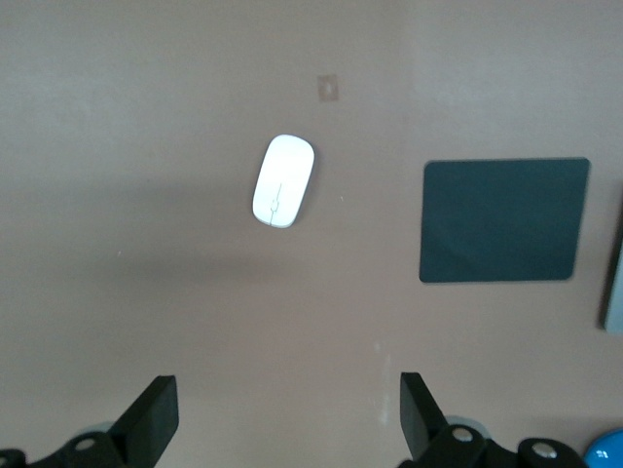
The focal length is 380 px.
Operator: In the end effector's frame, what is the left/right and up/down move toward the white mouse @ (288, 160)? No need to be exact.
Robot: 2 centimetres to the left; 13 centimetres up
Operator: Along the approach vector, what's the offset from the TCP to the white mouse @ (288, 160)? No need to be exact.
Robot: 31 centimetres
